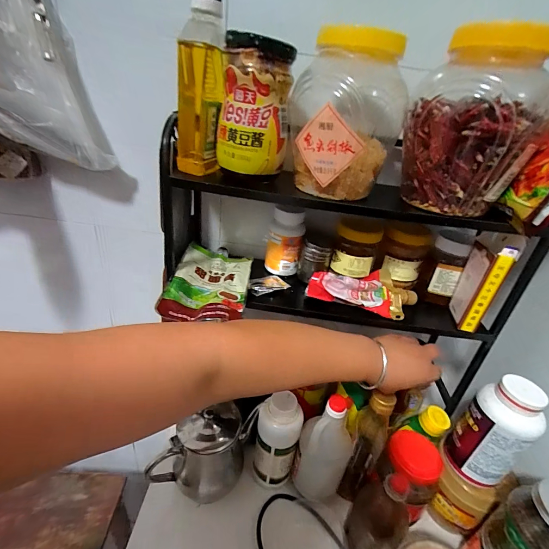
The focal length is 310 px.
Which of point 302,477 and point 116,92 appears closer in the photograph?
point 302,477

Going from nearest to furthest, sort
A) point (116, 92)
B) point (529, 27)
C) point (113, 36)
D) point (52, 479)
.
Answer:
point (529, 27) → point (113, 36) → point (116, 92) → point (52, 479)

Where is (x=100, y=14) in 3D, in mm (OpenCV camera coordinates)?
(-238, -356, 419)

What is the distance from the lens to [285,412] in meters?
0.48

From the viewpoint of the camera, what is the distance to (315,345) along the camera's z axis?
1.170 ft

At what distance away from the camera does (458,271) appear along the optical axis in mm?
474

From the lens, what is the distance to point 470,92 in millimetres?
340

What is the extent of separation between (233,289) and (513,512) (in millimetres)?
480

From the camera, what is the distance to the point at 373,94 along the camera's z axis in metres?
0.35

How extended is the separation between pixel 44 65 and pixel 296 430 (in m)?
0.65

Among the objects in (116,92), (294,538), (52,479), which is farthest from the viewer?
(52,479)

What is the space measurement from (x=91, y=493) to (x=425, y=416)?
2.731 feet

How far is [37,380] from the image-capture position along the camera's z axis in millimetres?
191

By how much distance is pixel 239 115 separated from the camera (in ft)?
1.20

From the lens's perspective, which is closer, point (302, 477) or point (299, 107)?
point (299, 107)

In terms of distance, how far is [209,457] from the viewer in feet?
1.56

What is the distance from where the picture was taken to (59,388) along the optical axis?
0.20 metres

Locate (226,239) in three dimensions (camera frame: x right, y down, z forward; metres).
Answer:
(-0.090, -0.066, 0.574)

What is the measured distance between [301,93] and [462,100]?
178 millimetres

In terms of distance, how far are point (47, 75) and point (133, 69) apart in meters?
0.13

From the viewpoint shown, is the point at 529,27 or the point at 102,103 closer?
the point at 529,27

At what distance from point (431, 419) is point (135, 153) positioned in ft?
2.75

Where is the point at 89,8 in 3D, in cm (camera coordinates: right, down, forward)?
(-25.6, -36.7, 42.3)
